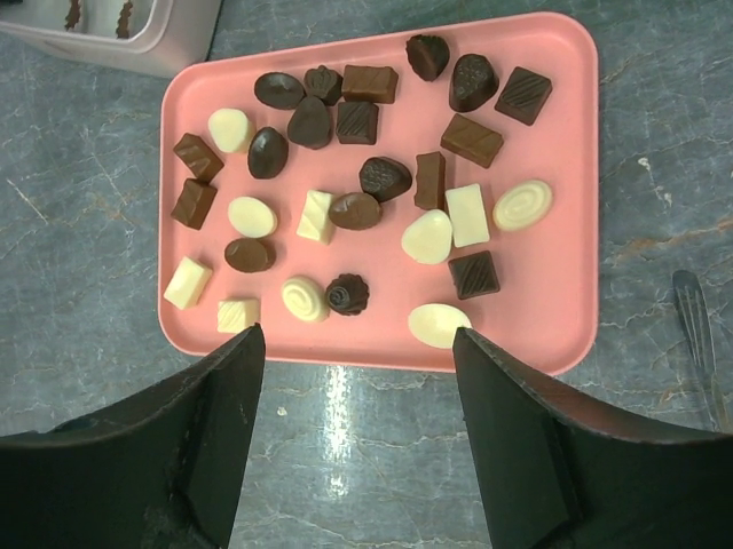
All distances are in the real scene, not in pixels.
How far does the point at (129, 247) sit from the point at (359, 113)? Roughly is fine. roughly 22 cm
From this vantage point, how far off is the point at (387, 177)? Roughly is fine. 29 cm or so.
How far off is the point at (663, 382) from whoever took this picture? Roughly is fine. Estimated at 26 cm.
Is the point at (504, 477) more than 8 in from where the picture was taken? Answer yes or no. no
